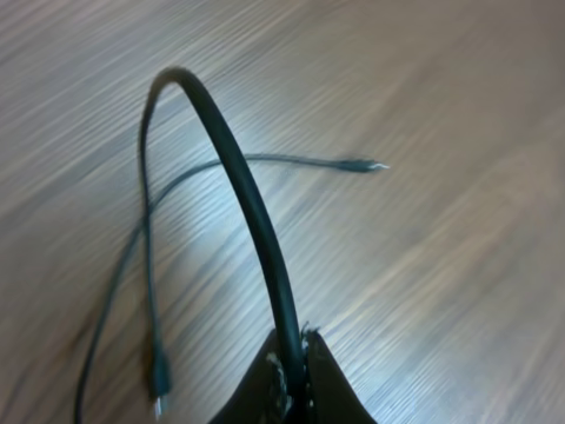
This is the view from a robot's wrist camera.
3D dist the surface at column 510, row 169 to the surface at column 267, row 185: 0.240 metres
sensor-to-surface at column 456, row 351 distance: 0.335 metres
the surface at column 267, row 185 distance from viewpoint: 0.304 metres
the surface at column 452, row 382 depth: 0.333 metres
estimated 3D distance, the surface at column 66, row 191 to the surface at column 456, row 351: 0.342 metres
